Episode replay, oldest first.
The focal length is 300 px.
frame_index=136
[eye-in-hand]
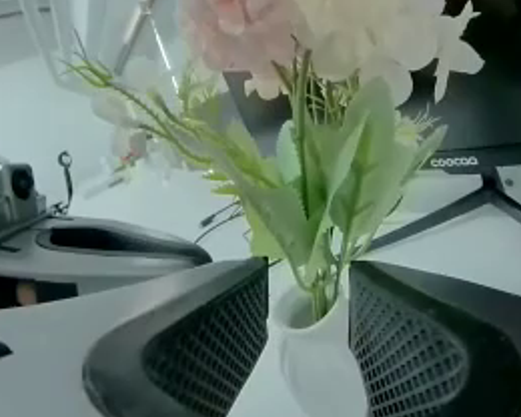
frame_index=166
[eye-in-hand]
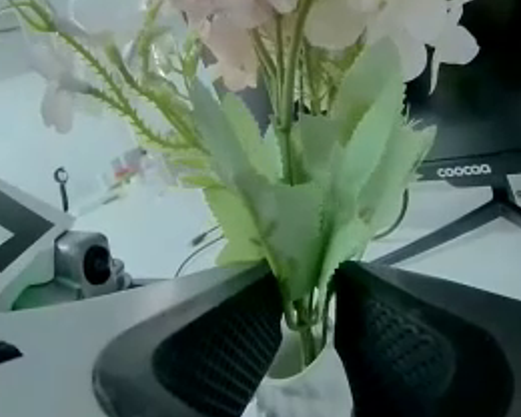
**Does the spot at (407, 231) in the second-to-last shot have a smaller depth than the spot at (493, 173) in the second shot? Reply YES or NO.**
NO

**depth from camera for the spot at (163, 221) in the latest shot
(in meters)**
Approximately 0.92 m

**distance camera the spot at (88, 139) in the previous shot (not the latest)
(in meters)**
Approximately 3.12 m

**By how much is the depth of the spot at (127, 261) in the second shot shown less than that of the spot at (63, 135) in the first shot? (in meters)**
2.31 m

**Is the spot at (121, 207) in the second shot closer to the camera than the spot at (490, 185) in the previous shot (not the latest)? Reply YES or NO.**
NO

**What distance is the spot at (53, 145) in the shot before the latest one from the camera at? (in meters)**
Approximately 3.02 m

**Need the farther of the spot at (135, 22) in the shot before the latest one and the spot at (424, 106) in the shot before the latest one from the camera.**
The spot at (135, 22) in the shot before the latest one

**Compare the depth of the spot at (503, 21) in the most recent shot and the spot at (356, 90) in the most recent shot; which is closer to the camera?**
The spot at (356, 90) in the most recent shot

